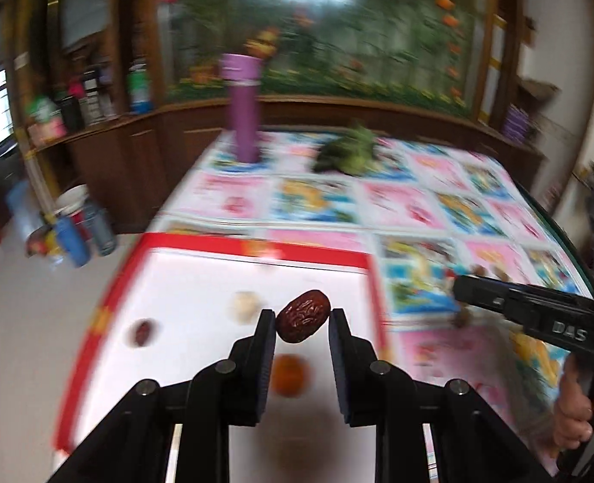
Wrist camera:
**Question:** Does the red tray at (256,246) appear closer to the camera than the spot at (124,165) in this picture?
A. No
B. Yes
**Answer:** B. Yes

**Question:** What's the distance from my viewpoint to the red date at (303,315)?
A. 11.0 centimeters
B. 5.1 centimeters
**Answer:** A. 11.0 centimeters

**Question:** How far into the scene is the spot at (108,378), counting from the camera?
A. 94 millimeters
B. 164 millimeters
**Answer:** B. 164 millimeters

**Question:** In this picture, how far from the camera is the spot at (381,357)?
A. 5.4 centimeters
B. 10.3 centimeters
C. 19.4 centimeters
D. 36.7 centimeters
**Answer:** C. 19.4 centimeters

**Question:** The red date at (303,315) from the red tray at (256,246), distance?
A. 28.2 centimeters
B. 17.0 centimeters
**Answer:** B. 17.0 centimeters

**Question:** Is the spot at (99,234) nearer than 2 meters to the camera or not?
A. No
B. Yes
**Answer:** B. Yes

